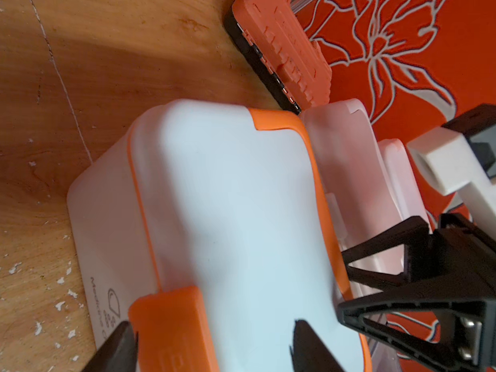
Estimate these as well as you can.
To point my fingers straight at the orange latch at (177, 348), up or down in my image?
[A] down [B] up
[A]
Left/right offset of the orange latch at (177, 348) with respect to the end effector? (Unit: mm)
left by 15 mm
